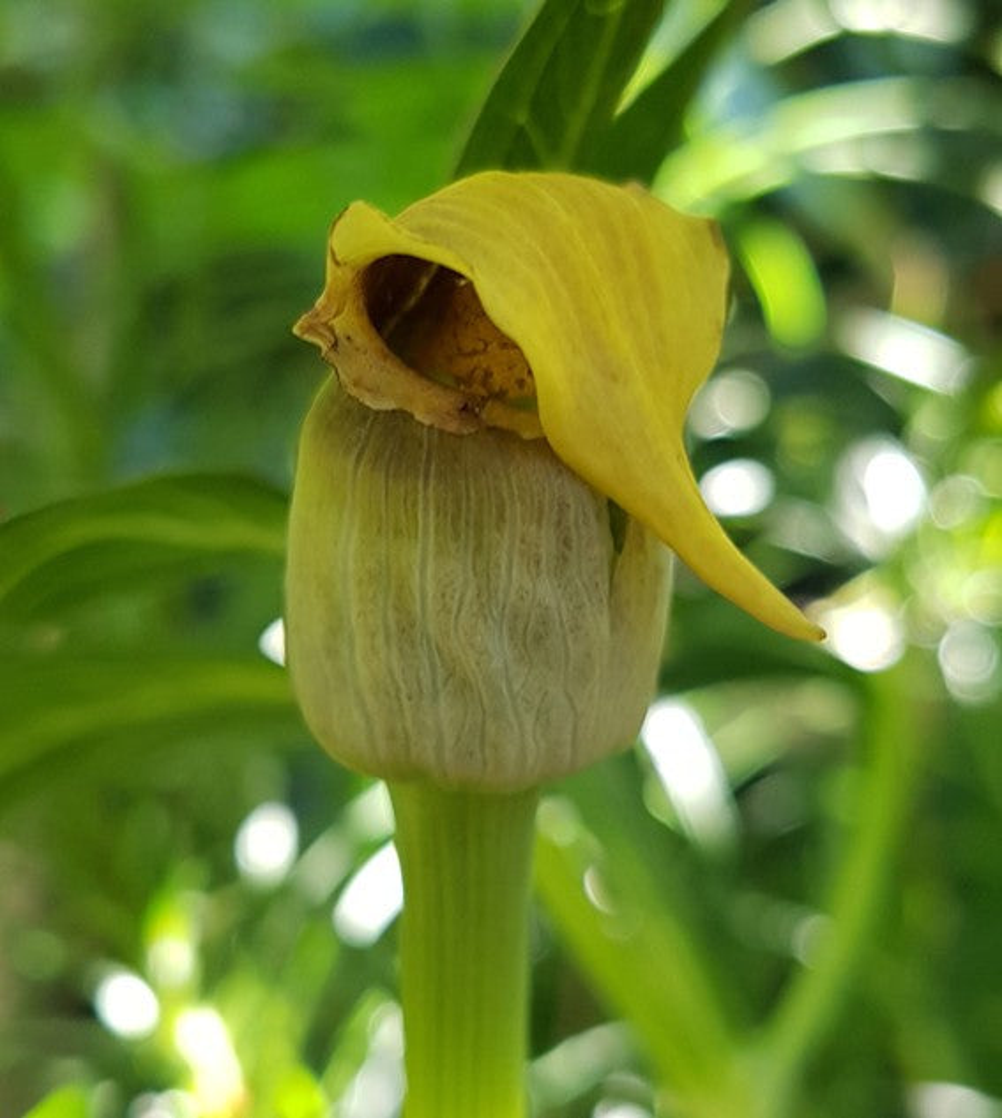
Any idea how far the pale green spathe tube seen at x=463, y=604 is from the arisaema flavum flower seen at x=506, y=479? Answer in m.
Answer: 0.006 m
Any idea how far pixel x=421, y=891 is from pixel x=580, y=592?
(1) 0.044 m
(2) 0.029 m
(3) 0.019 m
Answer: 3
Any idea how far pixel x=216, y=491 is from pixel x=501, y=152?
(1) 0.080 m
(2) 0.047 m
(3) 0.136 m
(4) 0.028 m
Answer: 4
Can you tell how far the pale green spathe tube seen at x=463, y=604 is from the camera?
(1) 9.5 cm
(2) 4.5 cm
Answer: 1
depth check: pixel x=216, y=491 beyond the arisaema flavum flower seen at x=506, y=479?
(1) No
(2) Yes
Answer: 2
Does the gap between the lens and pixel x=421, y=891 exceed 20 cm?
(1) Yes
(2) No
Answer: 2
